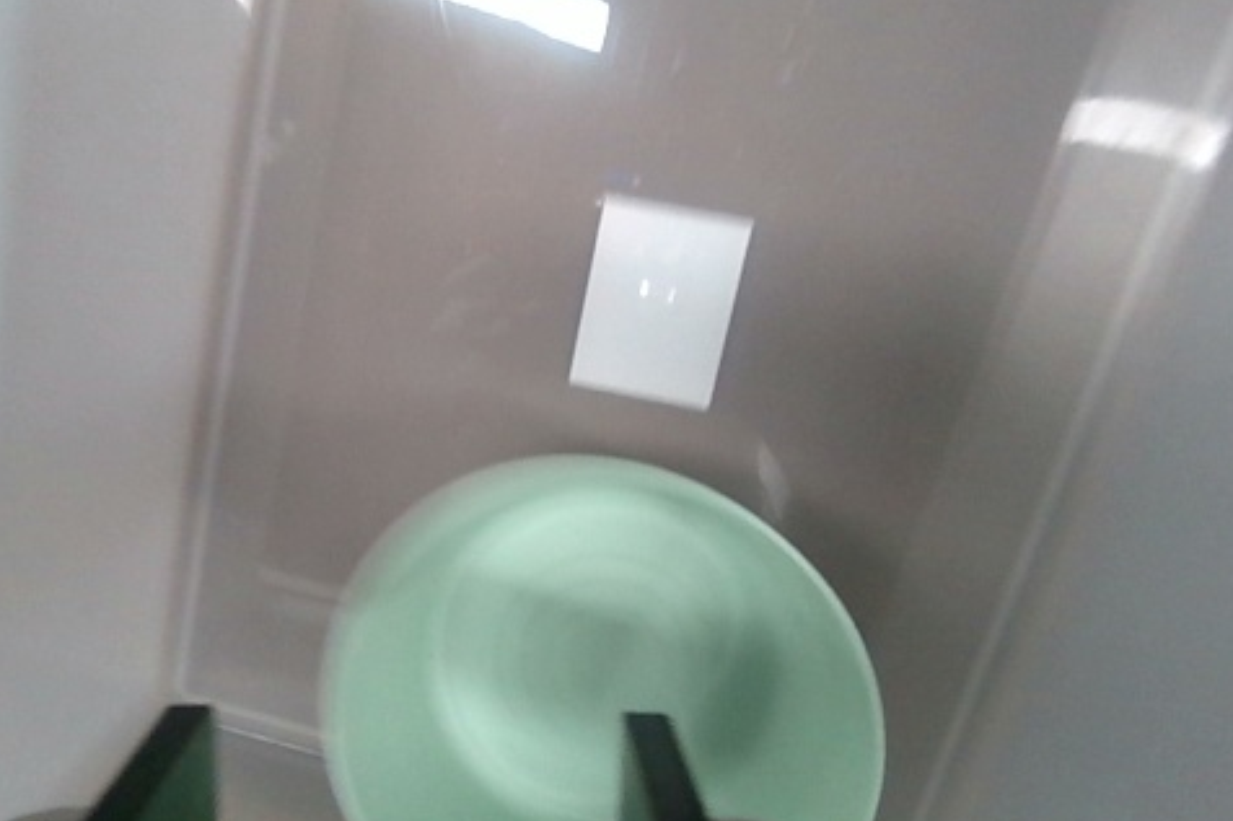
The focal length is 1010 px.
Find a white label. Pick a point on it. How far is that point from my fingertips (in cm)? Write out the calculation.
Where the fingertips would meet: pixel (416, 792), depth ≈ 16.4 cm
White label: pixel (664, 278), depth ≈ 24.0 cm
Forward = object depth - fingertip depth = 24.0 - 16.4 = 7.6 cm
Right of the fingertips ≈ 5.5 cm
Down from the fingertips ≈ -9.4 cm
Distance = sqrt(forward^2 + right^2 + down^2) = sqrt(7.6^2 + 5.5^2 + (-9.4)^2) = 13.3 cm
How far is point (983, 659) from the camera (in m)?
0.25
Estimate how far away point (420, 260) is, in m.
0.25
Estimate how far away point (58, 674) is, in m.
0.23
